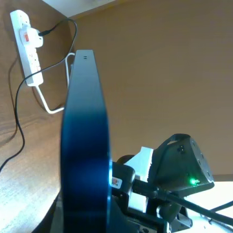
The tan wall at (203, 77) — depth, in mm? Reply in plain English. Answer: Looking through the camera, the tan wall at (203, 77) is about 854 mm away.
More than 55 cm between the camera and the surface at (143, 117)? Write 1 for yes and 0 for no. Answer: 1
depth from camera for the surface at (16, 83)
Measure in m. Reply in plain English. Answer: Along the camera's viewing axis, the surface at (16, 83) is 0.50 m out.
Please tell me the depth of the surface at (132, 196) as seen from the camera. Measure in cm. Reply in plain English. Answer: From the viewpoint of this photo, the surface at (132, 196) is 19 cm away.
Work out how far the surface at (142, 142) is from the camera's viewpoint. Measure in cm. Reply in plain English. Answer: The surface at (142, 142) lies at roughly 94 cm from the camera.
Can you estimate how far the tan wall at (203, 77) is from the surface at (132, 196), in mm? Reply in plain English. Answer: The tan wall at (203, 77) lies at a distance from the surface at (132, 196) of about 764 mm.
